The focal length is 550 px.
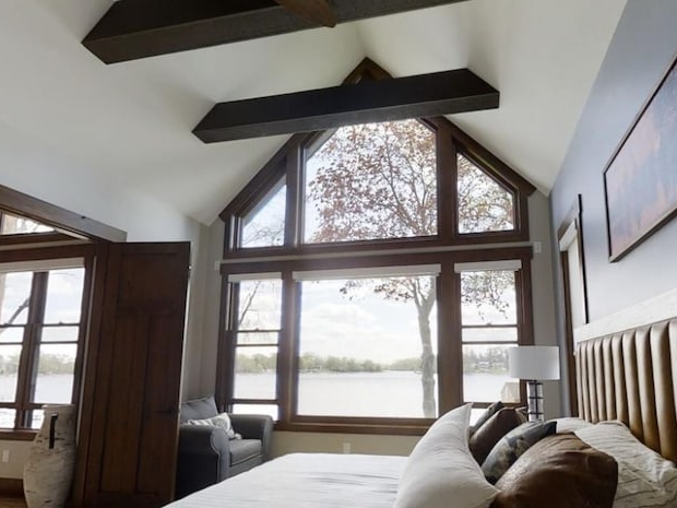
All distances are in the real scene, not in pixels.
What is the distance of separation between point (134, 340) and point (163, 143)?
1.74 metres

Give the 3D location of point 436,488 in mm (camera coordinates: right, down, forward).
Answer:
(276, 663, 1562)

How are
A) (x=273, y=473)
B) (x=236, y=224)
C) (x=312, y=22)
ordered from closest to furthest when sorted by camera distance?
(x=273, y=473) → (x=312, y=22) → (x=236, y=224)

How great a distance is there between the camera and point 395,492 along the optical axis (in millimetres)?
2331

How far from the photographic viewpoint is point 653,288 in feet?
7.40

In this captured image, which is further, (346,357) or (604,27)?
(346,357)

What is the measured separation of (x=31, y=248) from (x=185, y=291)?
220 centimetres

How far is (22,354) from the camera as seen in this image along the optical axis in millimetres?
5728

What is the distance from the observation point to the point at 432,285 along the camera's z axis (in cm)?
554

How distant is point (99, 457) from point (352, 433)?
2265 mm

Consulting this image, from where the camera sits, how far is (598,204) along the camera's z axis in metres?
3.21

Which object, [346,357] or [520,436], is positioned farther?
[346,357]

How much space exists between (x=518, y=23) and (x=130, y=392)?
13.1 ft

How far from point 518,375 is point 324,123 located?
2.59m

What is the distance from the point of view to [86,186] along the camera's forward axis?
461 cm

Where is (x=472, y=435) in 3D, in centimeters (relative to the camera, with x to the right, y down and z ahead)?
(66, 90, 274)

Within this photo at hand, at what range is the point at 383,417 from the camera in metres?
5.41

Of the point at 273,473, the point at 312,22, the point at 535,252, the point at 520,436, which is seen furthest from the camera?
the point at 535,252

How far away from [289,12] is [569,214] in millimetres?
2456

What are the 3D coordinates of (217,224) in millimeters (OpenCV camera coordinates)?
(-1388, -339, 6357)

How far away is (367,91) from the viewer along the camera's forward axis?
4.63 meters

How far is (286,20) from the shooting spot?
11.0ft

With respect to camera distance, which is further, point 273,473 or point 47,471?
point 47,471
